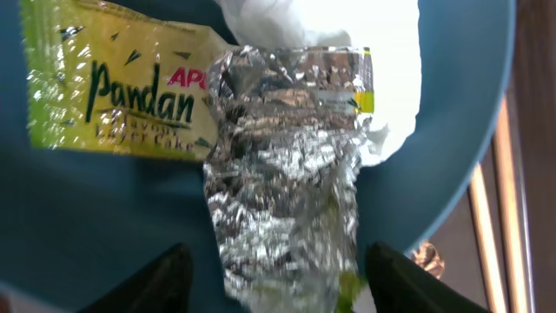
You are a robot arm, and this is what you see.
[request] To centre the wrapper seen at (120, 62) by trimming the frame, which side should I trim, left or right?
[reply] right
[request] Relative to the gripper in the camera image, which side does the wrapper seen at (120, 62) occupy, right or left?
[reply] left
